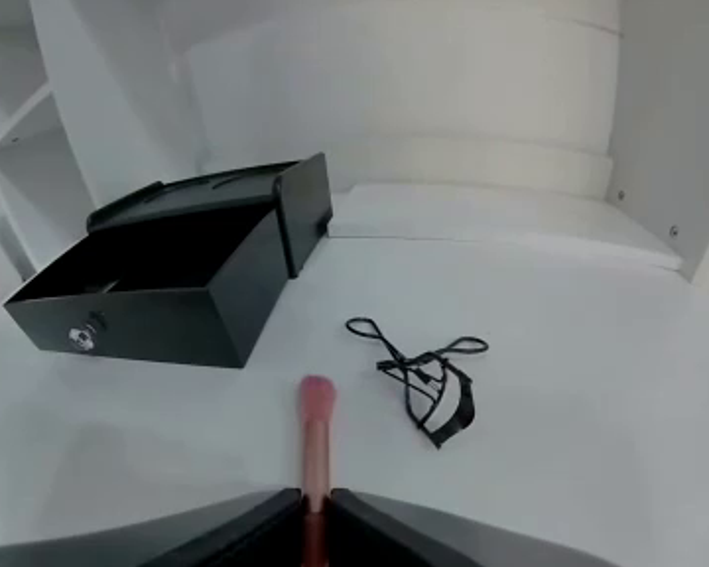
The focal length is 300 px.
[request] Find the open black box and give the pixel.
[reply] 150,323
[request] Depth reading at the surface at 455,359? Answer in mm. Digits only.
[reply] 162
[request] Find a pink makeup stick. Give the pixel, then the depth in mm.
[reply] 316,416, 125 mm
